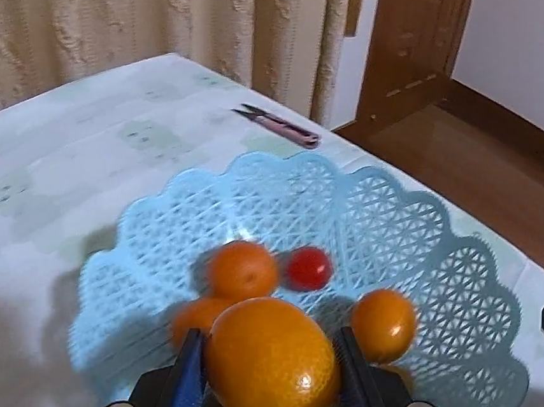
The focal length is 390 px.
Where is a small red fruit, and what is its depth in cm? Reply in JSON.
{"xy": [309, 267], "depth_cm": 22.2}
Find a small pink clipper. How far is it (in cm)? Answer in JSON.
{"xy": [284, 128], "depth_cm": 36.3}
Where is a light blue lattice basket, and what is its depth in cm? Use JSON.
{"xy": [408, 226], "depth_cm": 23.0}
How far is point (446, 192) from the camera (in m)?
1.605
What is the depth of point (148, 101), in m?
0.390
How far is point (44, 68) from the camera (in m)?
0.544
